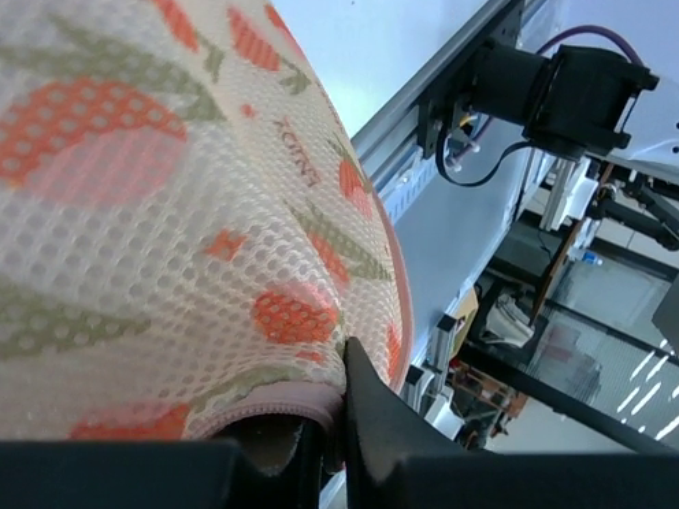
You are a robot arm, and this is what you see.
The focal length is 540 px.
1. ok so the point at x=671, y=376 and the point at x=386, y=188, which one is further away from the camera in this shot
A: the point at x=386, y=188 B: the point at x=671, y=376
B
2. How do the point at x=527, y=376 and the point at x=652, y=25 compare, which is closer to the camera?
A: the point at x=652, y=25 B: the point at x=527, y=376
A
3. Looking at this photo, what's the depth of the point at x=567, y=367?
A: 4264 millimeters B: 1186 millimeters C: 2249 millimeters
A
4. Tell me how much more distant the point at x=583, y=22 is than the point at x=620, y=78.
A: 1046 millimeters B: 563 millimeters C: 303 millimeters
C
